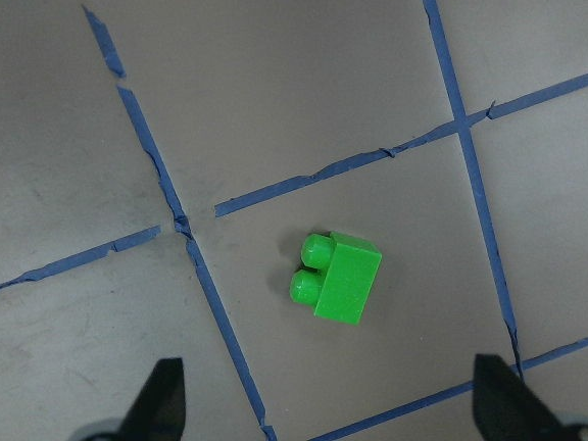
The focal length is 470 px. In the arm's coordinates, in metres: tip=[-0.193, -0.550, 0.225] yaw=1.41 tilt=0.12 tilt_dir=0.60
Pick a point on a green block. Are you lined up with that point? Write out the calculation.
Green block: pixel (338, 276)
Where the gripper would land: (283, 217)
Offset right in the picture ≈ 0.041 m
Offset up in the picture ≈ -0.042 m
Picture right, in the arm's axes = (cos(yaw), sin(yaw)) = (cos(1.41), sin(1.41)) = (0.160, 0.987)
Picture up, in the arm's axes = (-sin(yaw), cos(yaw)) = (-0.987, 0.160)
Move = offset right * picture right + offset up * picture up = 0.041 * (0.160, 0.987) + (-0.042) * (-0.987, 0.160) = (0.048, 0.034) m
New position = tip + move = (-0.193, -0.550) + (0.048, 0.034) = (-0.145, -0.516) m
Length of the move = sqrt(0.048^2 + 0.034^2) = 0.059 m
Lined up (within 0.02 m)? 0.059 >= 0.02, so no
